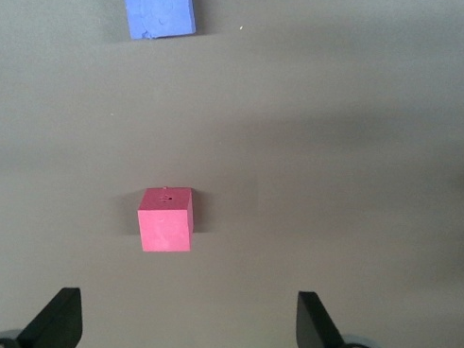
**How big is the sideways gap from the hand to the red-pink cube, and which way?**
Left 4.9 centimeters

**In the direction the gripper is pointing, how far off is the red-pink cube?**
27.5 centimeters

